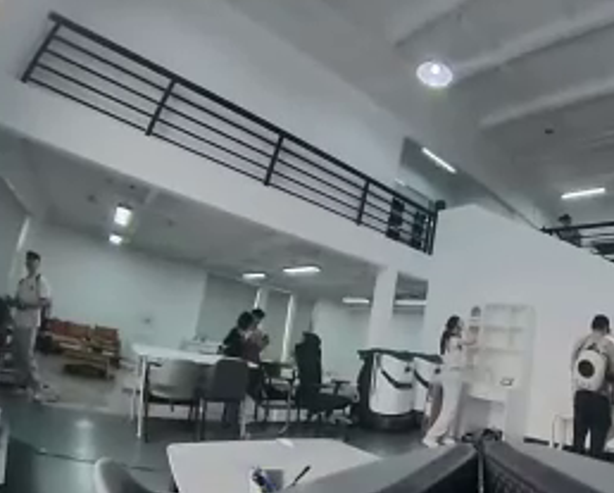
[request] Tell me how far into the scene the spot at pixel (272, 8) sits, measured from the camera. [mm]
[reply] about 4921 millimeters
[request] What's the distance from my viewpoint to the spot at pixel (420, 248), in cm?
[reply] about 615.0 centimeters
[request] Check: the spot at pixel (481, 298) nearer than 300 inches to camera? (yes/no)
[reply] yes
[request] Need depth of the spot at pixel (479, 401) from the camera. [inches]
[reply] about 163.5 inches
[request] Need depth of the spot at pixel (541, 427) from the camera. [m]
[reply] about 3.361 meters
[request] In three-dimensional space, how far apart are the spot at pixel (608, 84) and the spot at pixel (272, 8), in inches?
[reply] about 211.8 inches
